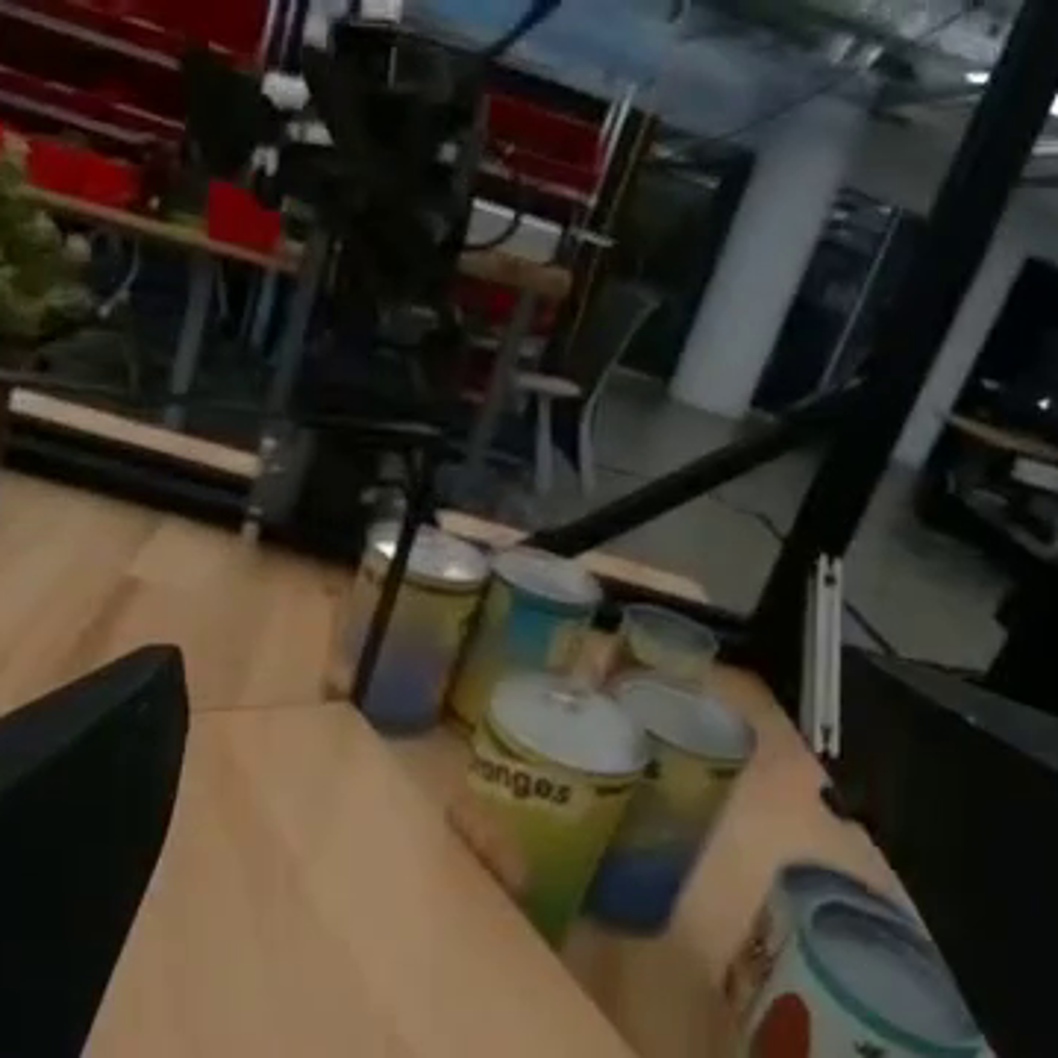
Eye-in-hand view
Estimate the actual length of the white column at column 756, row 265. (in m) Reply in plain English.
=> Tip to tip, the white column at column 756, row 265 measures about 1.572 metres.
